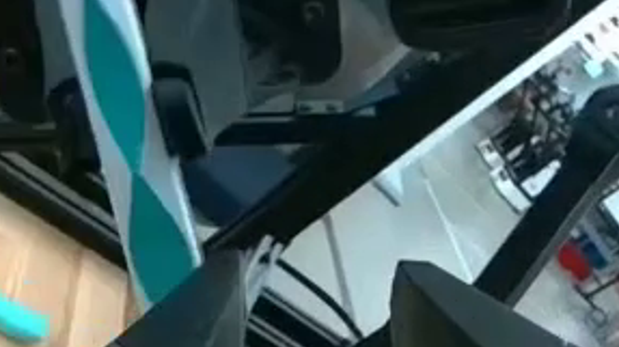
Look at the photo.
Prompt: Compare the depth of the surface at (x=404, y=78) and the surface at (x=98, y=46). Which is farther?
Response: The surface at (x=404, y=78) sits farther back.

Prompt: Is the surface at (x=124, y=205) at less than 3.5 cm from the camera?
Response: No

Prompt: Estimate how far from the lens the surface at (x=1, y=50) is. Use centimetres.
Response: About 13.7 cm.

